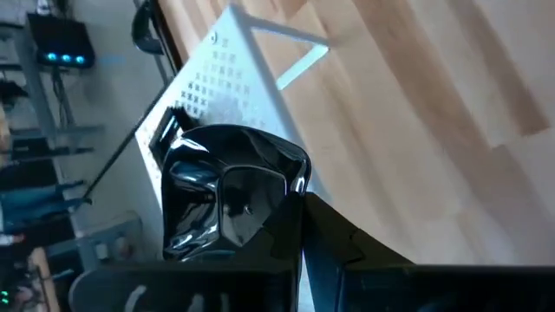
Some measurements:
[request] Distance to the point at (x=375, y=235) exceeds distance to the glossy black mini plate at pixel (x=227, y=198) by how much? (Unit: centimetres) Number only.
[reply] 20.3
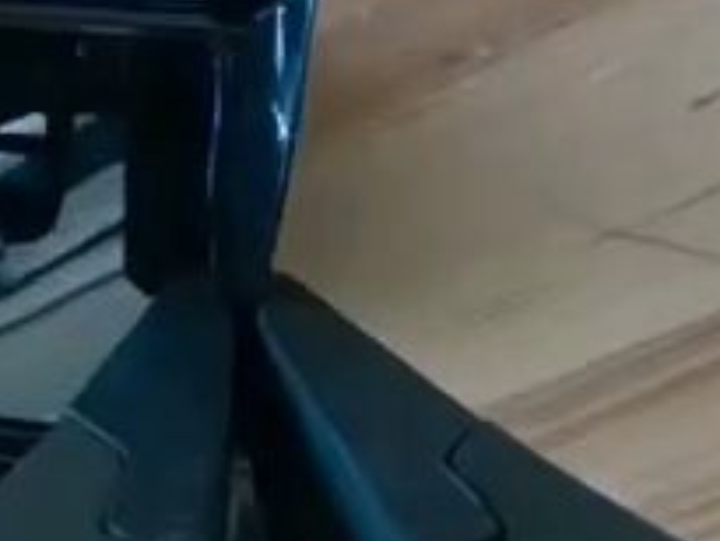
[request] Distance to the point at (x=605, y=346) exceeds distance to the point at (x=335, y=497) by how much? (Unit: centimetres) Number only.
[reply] 4.5
